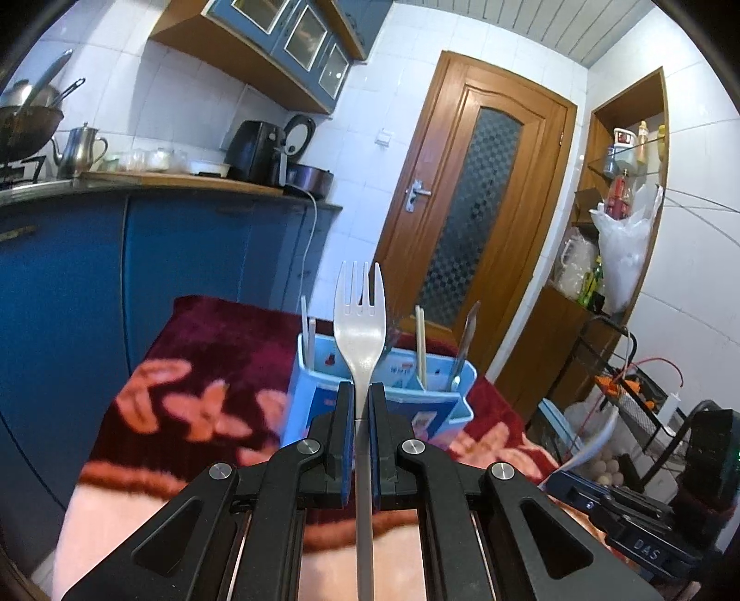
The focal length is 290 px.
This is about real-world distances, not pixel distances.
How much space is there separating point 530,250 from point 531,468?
1363 millimetres

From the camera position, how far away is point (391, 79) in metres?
1.21

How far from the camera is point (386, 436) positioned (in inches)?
3.30

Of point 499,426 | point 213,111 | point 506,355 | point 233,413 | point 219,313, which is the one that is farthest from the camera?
point 506,355

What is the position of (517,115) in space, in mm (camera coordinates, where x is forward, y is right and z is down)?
(1110, 848, -1109)

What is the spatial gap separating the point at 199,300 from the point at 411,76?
5.328ft

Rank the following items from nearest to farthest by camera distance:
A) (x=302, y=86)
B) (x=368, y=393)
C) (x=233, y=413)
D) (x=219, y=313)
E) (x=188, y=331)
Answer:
(x=368, y=393) → (x=233, y=413) → (x=188, y=331) → (x=219, y=313) → (x=302, y=86)

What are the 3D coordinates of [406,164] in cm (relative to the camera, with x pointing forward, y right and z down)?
(135.0, 22.5, -80.2)

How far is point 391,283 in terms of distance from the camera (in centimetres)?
156.2

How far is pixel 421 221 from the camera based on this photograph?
4.675 feet

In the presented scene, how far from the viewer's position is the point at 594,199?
0.87 m

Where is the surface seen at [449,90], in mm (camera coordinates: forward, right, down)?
(1147, 471, -1239)

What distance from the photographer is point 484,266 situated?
4.712 ft

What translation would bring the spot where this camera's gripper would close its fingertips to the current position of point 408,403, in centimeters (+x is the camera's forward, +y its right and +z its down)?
(8.3, 3.5, 3.3)

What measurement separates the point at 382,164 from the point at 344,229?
1.401 ft

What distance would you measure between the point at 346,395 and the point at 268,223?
3.121ft

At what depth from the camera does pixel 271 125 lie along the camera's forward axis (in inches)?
36.78

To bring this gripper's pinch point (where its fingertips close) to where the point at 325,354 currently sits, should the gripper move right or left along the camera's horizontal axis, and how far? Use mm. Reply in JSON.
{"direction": "left", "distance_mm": 35}

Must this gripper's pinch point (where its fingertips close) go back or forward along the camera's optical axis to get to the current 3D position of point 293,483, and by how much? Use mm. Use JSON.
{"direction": "back", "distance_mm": 69}

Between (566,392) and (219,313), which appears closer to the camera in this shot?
(219,313)

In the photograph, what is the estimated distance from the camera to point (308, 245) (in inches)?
53.22

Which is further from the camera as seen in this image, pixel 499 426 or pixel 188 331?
pixel 499 426

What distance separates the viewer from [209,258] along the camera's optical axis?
0.70 meters

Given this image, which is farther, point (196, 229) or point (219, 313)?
point (196, 229)

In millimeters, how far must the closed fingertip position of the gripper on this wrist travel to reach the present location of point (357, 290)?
50

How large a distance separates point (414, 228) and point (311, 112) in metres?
0.93

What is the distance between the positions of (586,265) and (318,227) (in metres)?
1.32
